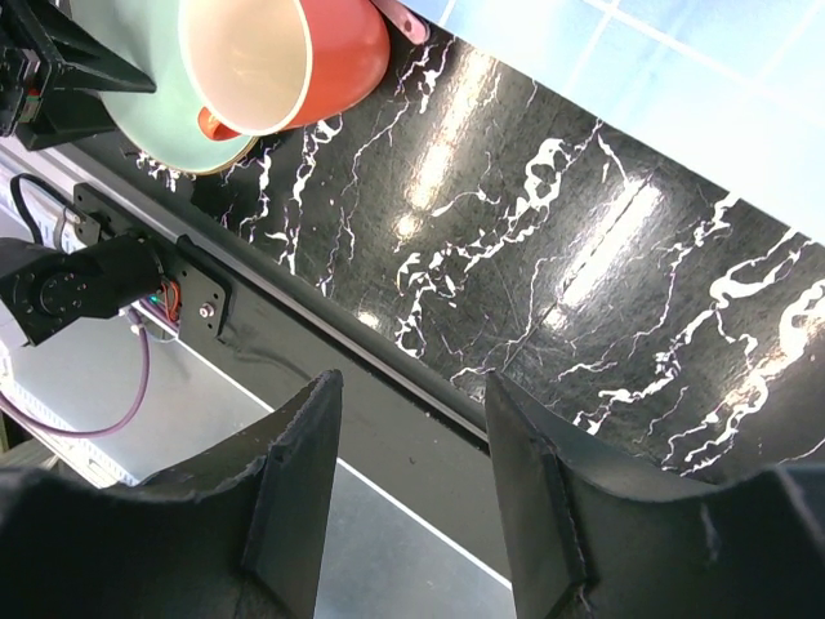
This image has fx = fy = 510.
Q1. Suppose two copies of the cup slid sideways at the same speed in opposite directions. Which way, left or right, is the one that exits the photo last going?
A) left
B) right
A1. B

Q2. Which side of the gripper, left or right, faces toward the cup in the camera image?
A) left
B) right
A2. A

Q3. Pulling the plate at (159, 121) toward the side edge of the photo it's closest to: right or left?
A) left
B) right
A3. A

